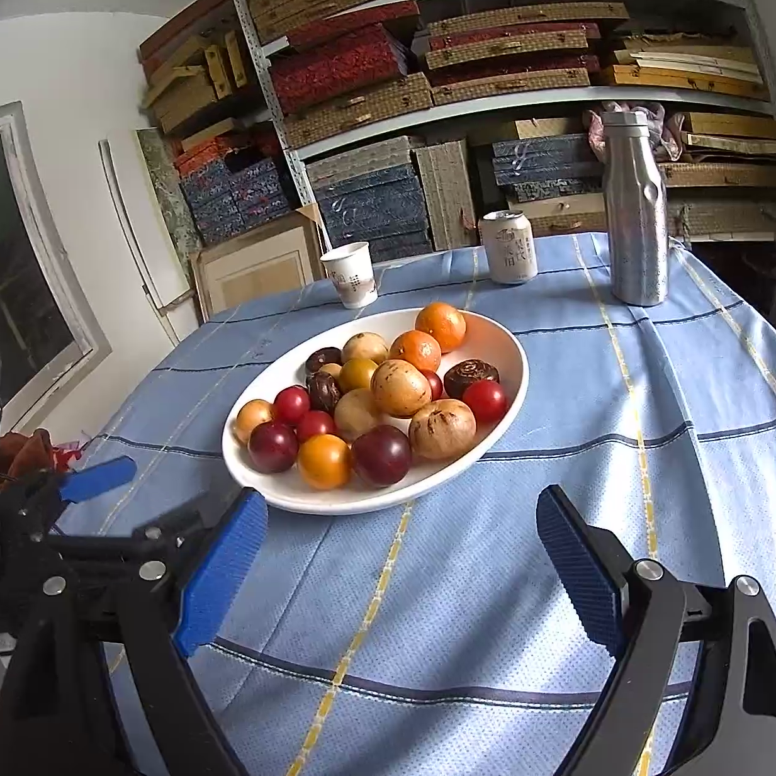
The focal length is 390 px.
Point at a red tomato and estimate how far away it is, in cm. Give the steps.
Location: (314, 422)
Edges: (295, 429), (333, 420)
Apparent size = √((333 − 295)² + (429 − 420)²) = 39 px
Physical size ≈ 3.0 cm
Depth = focal length × physical size ÷ apparent size = 390 × 3.0 ÷ 39 = 30.0 cm
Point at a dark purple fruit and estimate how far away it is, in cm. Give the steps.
Location: (381, 453)
Edges: (353, 467), (410, 445)
Apparent size = √((410 − 353)² + (467 − 445)²) = 61 px
Physical size ≈ 3.8 cm
Depth = focal length × physical size ÷ apparent size = 390 × 3.8 ÷ 61 = 24.3 cm
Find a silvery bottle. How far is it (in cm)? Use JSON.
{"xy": [633, 186], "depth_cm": 30.0}
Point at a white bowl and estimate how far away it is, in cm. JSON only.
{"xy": [489, 342], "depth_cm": 33.6}
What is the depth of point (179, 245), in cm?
145.4
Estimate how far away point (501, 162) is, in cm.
111.9
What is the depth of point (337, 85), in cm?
96.7
